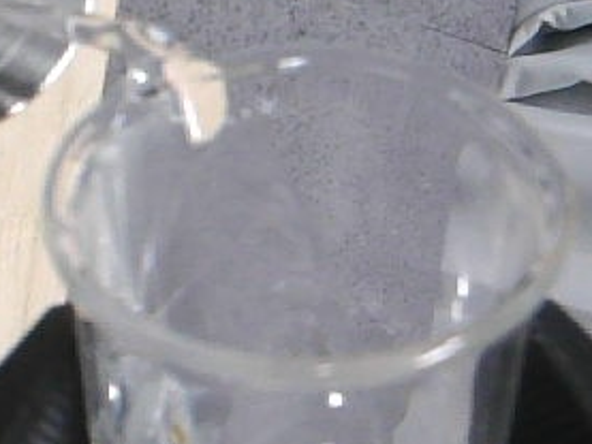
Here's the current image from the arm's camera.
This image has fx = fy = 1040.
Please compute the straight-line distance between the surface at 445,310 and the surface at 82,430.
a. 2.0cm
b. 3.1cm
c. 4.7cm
c

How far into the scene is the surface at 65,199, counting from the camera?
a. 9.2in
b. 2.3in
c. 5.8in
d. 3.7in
d

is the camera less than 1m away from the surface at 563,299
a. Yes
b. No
a

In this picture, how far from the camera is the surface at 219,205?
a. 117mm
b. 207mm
a

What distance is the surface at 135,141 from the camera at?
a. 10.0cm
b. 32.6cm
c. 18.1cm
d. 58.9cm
a

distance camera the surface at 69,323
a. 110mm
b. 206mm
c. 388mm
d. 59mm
a

